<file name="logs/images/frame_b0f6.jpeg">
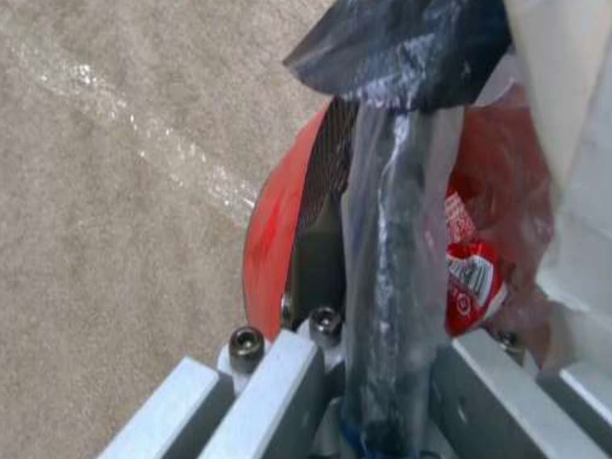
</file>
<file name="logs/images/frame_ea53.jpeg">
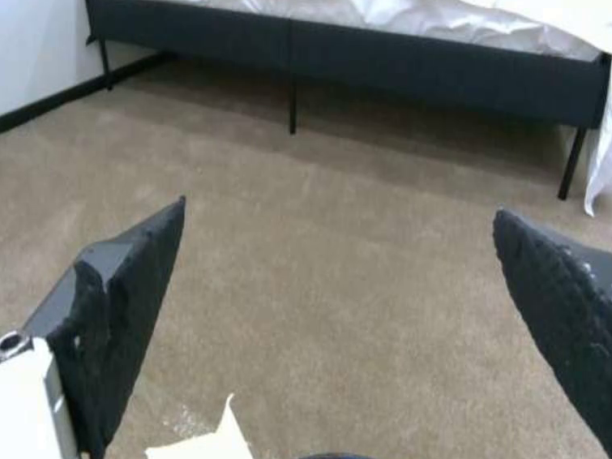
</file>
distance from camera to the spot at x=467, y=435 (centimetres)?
70.6 cm

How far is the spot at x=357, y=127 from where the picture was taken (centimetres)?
162.9 cm

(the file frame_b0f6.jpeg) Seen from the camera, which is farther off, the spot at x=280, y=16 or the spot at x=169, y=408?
the spot at x=280, y=16

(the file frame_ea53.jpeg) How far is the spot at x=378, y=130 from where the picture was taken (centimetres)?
162.1 cm

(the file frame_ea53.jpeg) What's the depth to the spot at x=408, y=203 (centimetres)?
123.5 cm

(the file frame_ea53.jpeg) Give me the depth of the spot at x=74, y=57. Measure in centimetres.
171.3 cm

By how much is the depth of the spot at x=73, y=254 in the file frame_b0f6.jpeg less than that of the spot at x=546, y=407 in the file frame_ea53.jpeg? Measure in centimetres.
36.3 cm

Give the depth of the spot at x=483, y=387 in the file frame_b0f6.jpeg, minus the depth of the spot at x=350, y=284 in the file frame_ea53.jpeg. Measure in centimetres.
-89.1 cm

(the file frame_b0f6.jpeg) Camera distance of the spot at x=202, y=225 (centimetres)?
43.5 cm

